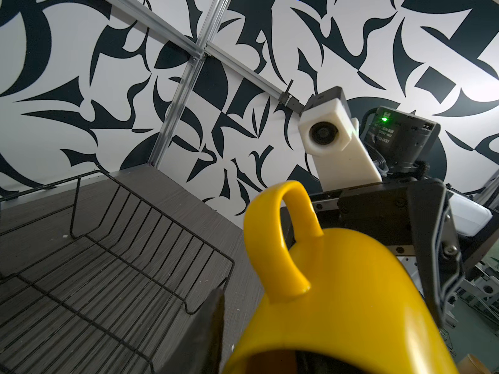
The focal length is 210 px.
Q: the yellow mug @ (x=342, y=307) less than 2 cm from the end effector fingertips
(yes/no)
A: No
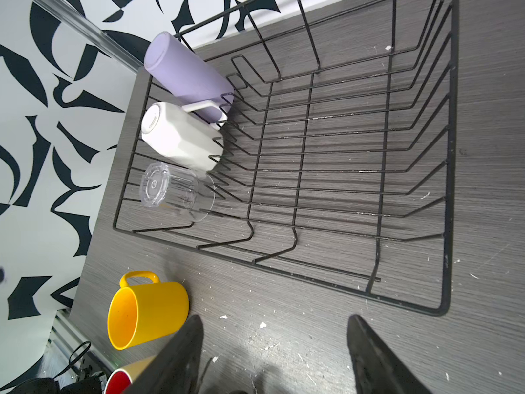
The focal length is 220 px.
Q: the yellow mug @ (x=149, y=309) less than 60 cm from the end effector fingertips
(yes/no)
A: Yes
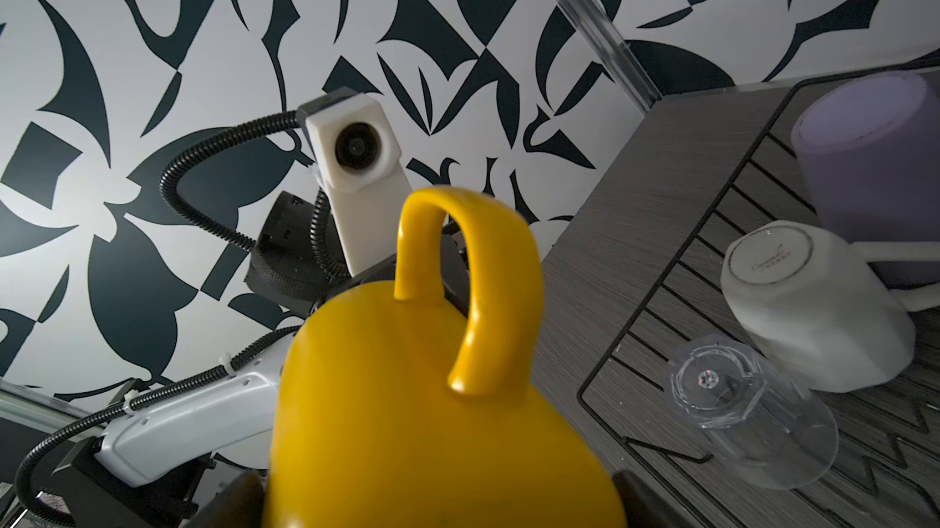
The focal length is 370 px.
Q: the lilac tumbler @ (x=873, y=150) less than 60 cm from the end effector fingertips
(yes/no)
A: Yes
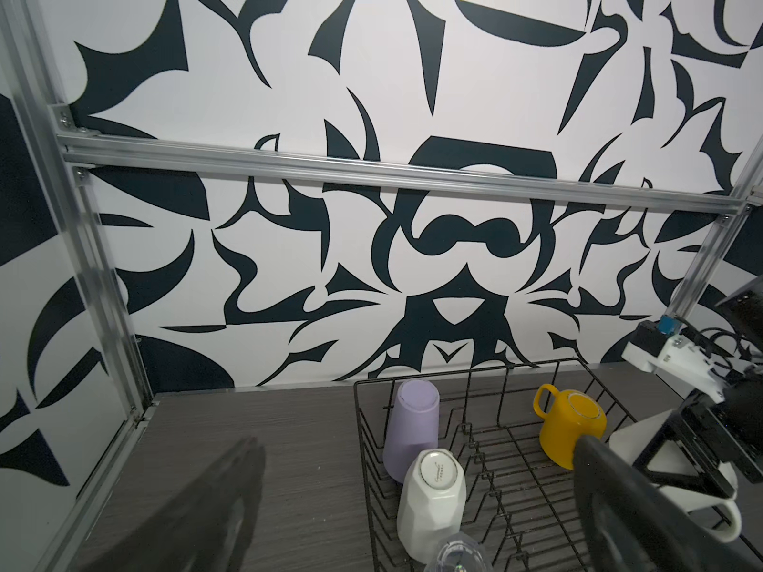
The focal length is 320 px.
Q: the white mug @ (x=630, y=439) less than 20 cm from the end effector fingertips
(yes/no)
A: No
